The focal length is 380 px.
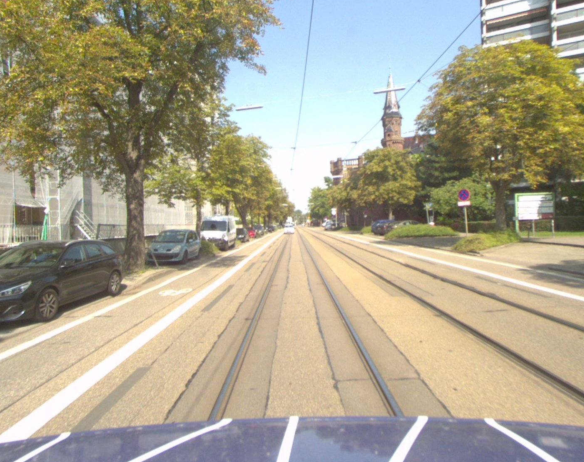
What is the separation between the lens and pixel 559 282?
31.5 feet

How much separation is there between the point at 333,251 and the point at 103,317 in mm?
14557

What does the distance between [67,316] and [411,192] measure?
138ft

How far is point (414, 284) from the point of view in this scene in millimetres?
9683

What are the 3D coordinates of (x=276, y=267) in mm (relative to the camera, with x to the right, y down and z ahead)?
(-594, 1393, 14530)

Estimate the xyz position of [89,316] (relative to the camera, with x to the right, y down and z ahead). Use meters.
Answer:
(-4.36, 1.82, 8.25)

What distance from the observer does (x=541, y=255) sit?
15135 millimetres

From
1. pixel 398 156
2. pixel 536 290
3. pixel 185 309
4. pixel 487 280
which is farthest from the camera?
pixel 398 156

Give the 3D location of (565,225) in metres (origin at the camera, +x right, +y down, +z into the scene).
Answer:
(19.40, -0.41, 26.85)

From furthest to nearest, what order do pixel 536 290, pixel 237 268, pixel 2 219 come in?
pixel 2 219, pixel 237 268, pixel 536 290

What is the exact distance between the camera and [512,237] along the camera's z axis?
1995cm

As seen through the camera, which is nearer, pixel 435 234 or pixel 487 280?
pixel 487 280

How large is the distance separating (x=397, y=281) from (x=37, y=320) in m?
8.29

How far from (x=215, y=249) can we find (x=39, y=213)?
49.5ft

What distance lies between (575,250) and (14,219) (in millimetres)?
32229

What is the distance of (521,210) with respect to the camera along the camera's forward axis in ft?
91.3

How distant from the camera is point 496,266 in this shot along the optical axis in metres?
13.0

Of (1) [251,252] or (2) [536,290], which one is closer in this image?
(2) [536,290]

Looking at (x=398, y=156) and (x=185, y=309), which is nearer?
(x=185, y=309)

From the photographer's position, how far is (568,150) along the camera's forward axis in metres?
17.3

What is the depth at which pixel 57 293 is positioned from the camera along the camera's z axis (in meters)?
7.54

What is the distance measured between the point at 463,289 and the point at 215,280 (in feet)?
24.0

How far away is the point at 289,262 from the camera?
641 inches
